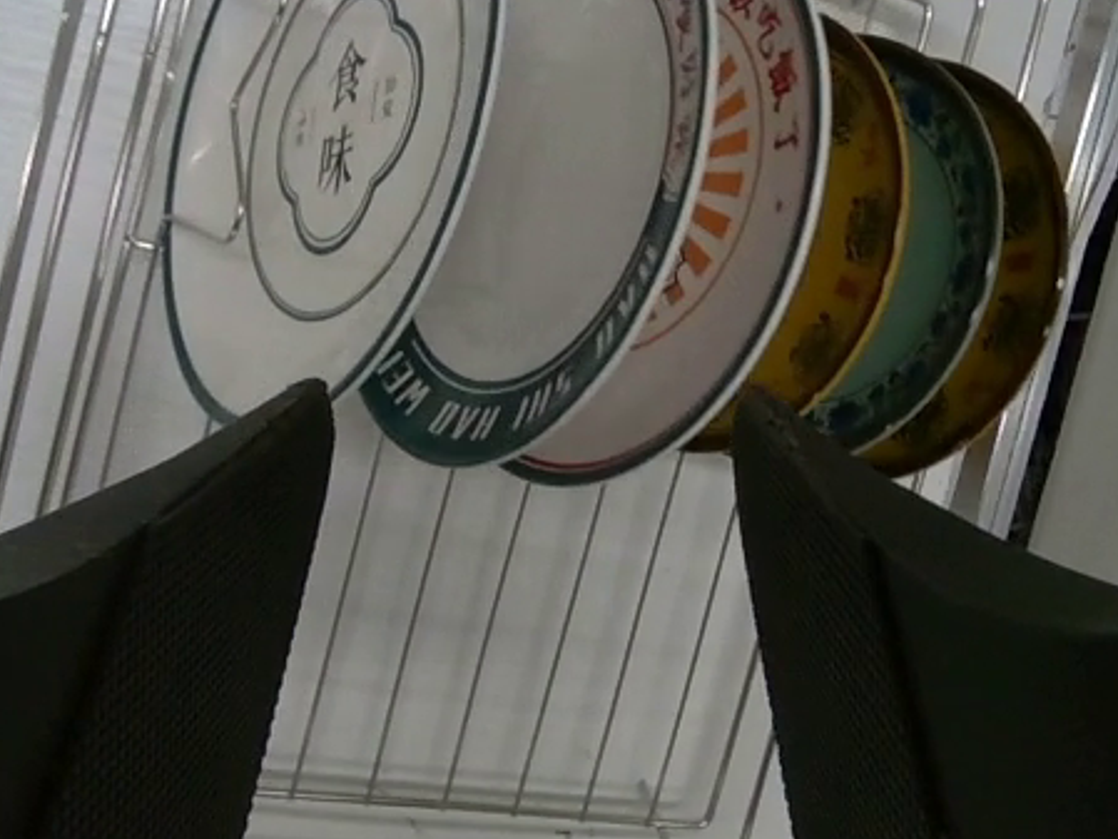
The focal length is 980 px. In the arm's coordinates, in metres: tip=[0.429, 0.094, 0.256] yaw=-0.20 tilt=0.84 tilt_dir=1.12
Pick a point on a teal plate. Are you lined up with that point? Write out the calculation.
Teal plate: at (932, 312)
Going straight down, the gripper lands at: (418, 308)
Gap right in the image ≈ 0.146 m
Gap up in the image ≈ 0.001 m
Image right, in the arm's axes = (cos(yaw), sin(yaw)) = (cos(-0.20), sin(-0.20)) = (0.980, -0.199)
Image up, in the arm's axes = (-sin(yaw), cos(yaw)) = (0.199, 0.980)
Move = gap right × image right + gap up × image up = 0.146 × (0.980, -0.199) + 0.001 × (0.199, 0.980) = (0.143, -0.028) m
Target = tip + move = (0.429, 0.094) + (0.143, -0.028) = (0.572, 0.066) m
Distance to move = √(0.143² + (-0.028)²) = 0.146 m
Lined up (within 0.02 m)? 0.146 ≥ 0.02, so no
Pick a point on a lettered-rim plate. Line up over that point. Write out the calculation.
Lettered-rim plate: at (461, 138)
Going straight down, the gripper lands at: (418, 308)
Gap right in the image ≈ -0.001 m
Gap up in the image ≈ 0.045 m
Image right, in the arm's axes = (cos(yaw), sin(yaw)) = (cos(-0.20), sin(-0.20)) = (0.980, -0.199)
Image up, in the arm's axes = (-sin(yaw), cos(yaw)) = (0.199, 0.980)
Move = gap right × image right + gap up × image up = -0.001 × (0.980, -0.199) + 0.045 × (0.199, 0.980) = (0.008, 0.044) m
Target = tip + move = (0.429, 0.094) + (0.008, 0.044) = (0.437, 0.138) m
Distance to move = √(0.008² + 0.044²) = 0.045 m
Lined up before the move (within 0.02 m)? 0.045 ≥ 0.02, so no
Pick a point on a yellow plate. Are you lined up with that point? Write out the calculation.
Yellow plate: at (1027, 292)
Going straight down, the gripper lands at: (418, 308)
Gap right in the image ≈ 0.176 m
Gap up in the image ≈ 0.007 m
Image right, in the arm's axes = (cos(yaw), sin(yaw)) = (cos(-0.20), sin(-0.20)) = (0.980, -0.199)
Image up, in the arm's axes = (-sin(yaw), cos(yaw)) = (0.199, 0.980)
Move = gap right × image right + gap up × image up = 0.176 × (0.980, -0.199) + 0.007 × (0.199, 0.980) = (0.174, -0.028) m
Target = tip + move = (0.429, 0.094) + (0.174, -0.028) = (0.603, 0.066) m
Distance to move = √(0.174² + (-0.028)²) = 0.176 m
Lined up (within 0.02 m)? 0.176 ≥ 0.02, so no
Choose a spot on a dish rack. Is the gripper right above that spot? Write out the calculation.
Dish rack: at (524, 693)
Going straight down, the gripper lands at: (418, 308)
Gap right in the image ≈ 0.055 m
Gap up in the image ≈ -0.175 m
Image right, in the arm's axes = (cos(yaw), sin(yaw)) = (cos(-0.20), sin(-0.20)) = (0.980, -0.199)
Image up, in the arm's axes = (-sin(yaw), cos(yaw)) = (0.199, 0.980)
Move = gap right × image right + gap up × image up = 0.055 × (0.980, -0.199) + (-0.175) × (0.199, 0.980) = (0.019, -0.182) m
Target = tip + move = (0.429, 0.094) + (0.019, -0.182) = (0.448, -0.088) m
Distance to move = √(0.019² + (-0.182)²) = 0.183 m
Lined up (within 0.02 m)? 0.183 ≥ 0.02, so no
